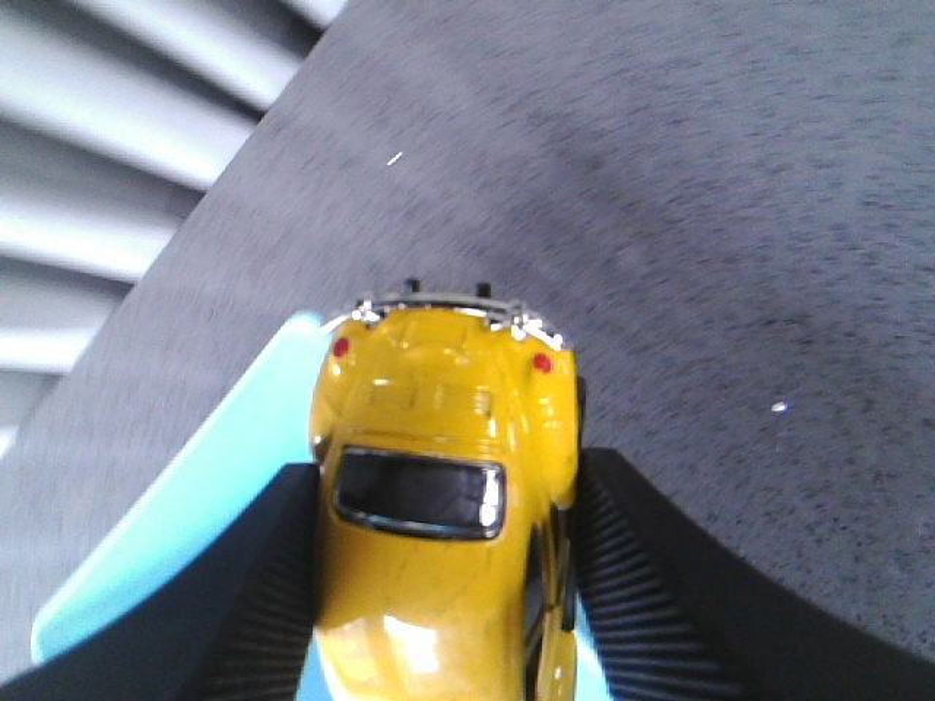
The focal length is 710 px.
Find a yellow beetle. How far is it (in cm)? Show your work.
Position in the image: (443, 430)
Edge pixels: (321, 491), (573, 495)
Apparent size = √((573 − 321)² + (495 − 491)²) = 252 px
Real size ≈ 3.8 cm
Distance from the camera = focal length × real size / apparent size = 710 × 3.8 / 252 = 10.7 cm
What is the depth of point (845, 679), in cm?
6.2
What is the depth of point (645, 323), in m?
0.363
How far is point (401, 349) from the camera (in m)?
0.106
